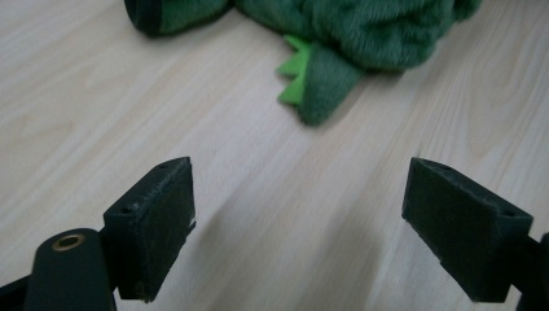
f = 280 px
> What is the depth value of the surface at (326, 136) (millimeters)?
roughly 135 mm
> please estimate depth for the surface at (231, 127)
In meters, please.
roughly 0.136 m
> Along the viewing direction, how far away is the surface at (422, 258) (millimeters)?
roughly 111 mm
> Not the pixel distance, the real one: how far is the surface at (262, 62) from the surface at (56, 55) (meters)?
roughly 0.114 m
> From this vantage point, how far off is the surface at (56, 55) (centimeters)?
roughly 15.5 cm
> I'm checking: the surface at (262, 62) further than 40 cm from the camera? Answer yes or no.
no
